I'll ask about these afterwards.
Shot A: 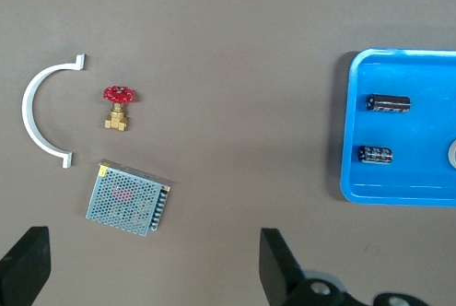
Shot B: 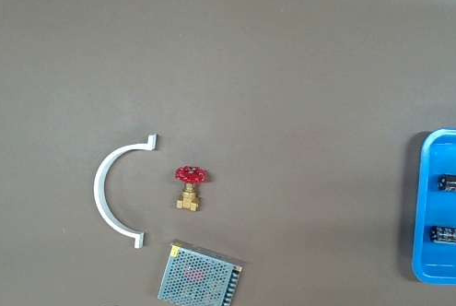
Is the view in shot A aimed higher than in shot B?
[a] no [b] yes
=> a
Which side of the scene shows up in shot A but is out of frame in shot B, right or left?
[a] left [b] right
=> b
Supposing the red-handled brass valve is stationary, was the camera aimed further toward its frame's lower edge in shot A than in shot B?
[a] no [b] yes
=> b
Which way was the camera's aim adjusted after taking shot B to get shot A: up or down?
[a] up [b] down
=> b
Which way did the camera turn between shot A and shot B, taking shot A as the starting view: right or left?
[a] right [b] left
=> b
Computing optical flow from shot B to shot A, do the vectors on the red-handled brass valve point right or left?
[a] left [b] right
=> a
